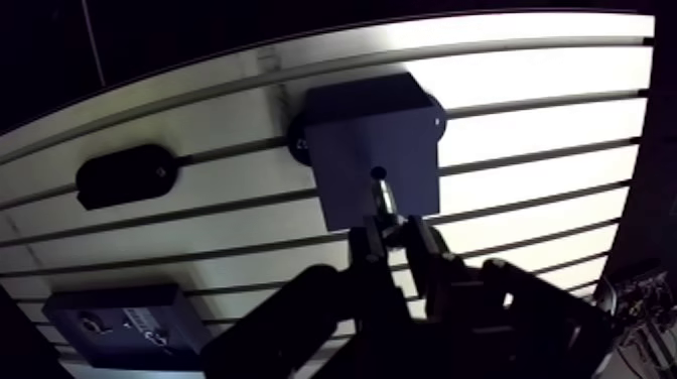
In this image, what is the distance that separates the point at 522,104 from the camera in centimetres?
27.8

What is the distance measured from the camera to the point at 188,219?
332 millimetres

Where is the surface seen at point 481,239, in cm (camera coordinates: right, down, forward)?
(15.0, 4.4, 34.8)

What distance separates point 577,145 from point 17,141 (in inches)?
20.72

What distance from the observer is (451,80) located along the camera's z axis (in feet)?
0.866

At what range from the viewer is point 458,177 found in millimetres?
311

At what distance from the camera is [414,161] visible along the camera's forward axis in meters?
0.222

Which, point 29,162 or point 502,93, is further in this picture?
point 29,162

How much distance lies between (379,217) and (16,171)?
360 mm

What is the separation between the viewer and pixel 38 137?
0.923 feet

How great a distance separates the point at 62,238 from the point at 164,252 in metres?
0.127

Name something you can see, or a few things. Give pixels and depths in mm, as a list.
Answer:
- bolt (385,202): 191 mm
- block (353,131): 212 mm

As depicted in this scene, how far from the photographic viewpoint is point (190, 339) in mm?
386

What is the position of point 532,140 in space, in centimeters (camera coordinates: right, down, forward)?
(17.6, -4.5, 29.0)

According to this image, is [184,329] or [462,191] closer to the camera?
[462,191]

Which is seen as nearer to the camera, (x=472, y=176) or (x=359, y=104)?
(x=359, y=104)

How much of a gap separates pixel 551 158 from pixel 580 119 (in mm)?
45

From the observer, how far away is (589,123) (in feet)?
0.915
